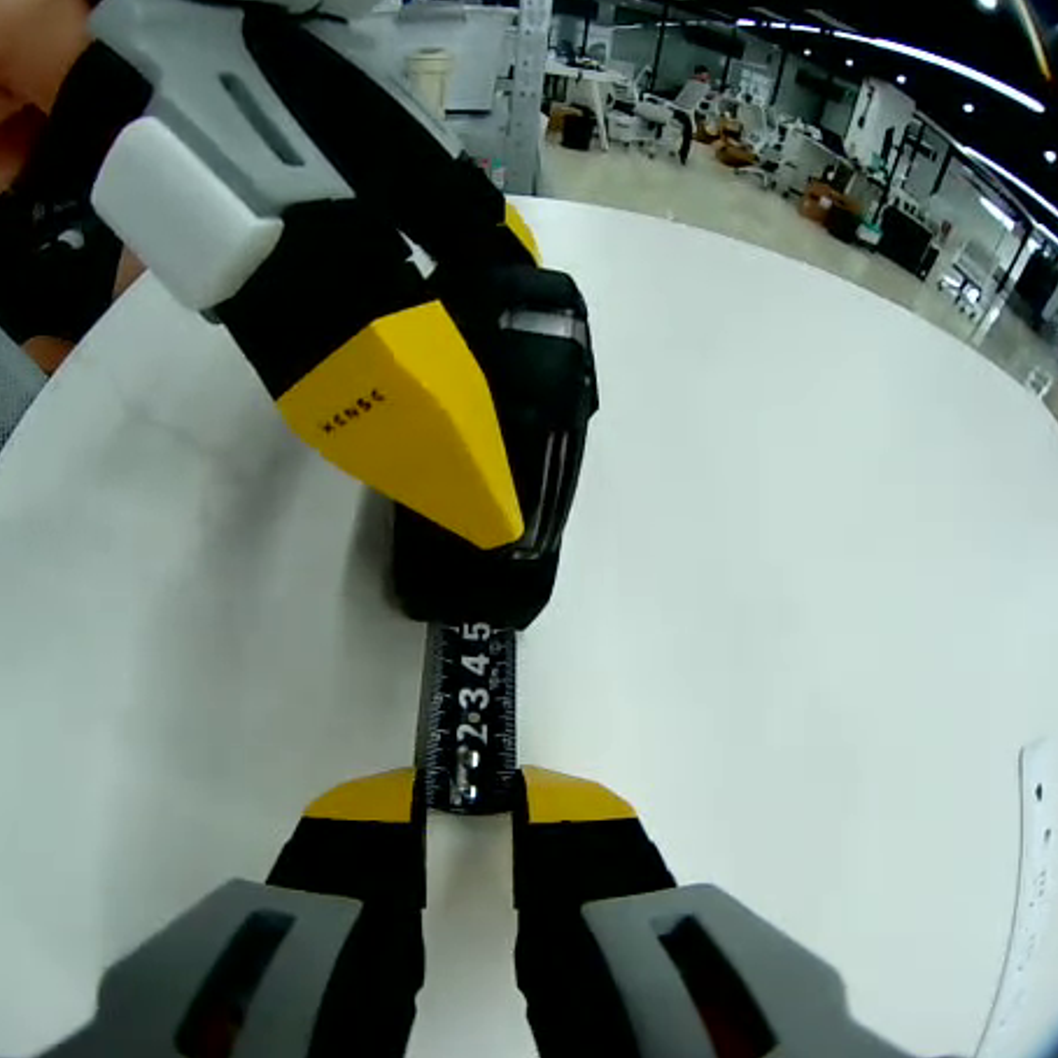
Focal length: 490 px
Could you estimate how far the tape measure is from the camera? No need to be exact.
115 mm.

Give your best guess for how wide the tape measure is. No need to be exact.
24 mm.

